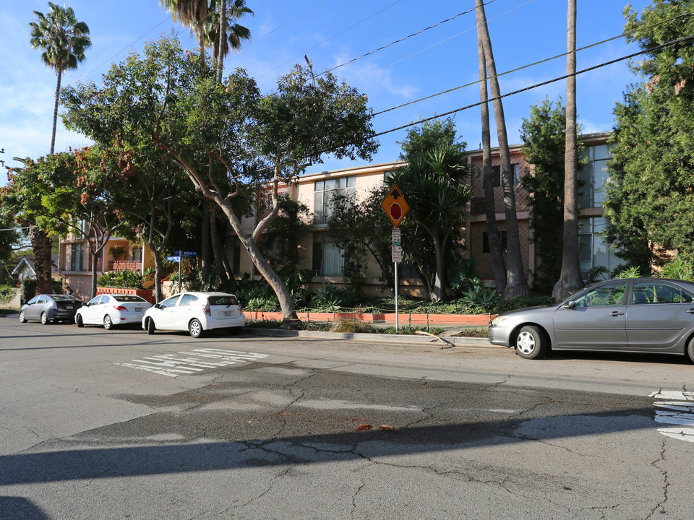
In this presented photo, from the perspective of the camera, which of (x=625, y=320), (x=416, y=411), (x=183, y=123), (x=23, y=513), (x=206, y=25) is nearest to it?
(x=23, y=513)

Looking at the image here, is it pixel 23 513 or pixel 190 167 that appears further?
pixel 190 167

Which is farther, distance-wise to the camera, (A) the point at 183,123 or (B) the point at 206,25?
(B) the point at 206,25

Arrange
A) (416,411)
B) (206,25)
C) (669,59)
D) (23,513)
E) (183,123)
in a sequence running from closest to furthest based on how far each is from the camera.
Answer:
(23,513), (416,411), (669,59), (183,123), (206,25)

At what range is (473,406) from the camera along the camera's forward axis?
616 cm

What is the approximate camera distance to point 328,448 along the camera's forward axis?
484 cm

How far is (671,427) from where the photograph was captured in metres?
5.12

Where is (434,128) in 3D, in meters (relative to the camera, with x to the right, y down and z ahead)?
(3.58, -5.39, 20.39)

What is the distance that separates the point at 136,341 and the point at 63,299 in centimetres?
1149

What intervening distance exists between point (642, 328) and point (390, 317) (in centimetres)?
880

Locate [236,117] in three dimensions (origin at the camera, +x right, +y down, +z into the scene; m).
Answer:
(-3.49, -4.49, 15.68)

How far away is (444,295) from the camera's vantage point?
18483mm

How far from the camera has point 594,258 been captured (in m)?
18.0

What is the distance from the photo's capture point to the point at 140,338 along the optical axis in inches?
611

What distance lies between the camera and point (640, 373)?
25.9 feet

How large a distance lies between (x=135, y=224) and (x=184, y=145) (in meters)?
11.4

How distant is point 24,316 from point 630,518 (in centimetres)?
2767

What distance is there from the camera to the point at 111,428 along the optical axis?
5698 mm

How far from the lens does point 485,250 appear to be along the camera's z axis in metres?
20.1

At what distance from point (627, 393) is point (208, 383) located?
242 inches

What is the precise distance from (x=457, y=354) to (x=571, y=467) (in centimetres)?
645

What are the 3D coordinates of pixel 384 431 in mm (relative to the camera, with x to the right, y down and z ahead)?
(398, 1835, 5307)

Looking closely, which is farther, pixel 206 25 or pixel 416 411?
pixel 206 25
